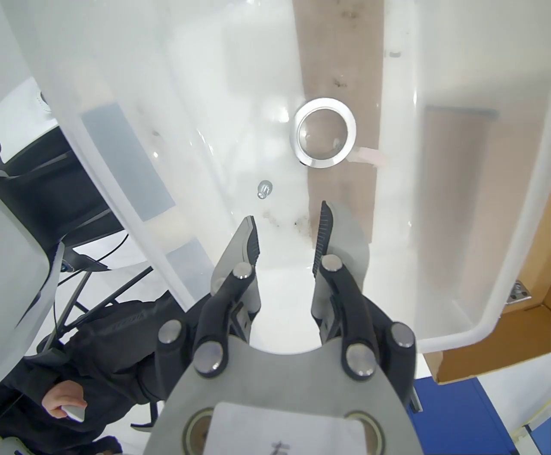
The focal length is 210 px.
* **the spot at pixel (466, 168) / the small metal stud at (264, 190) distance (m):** 0.147
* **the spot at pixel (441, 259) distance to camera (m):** 0.176
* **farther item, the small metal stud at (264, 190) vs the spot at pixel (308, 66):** small metal stud at (264, 190)
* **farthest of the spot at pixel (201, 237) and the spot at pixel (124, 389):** spot at pixel (124, 389)
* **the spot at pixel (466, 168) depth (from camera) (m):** 0.131
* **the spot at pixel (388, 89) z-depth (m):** 0.152
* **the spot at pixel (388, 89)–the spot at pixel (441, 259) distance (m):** 0.146
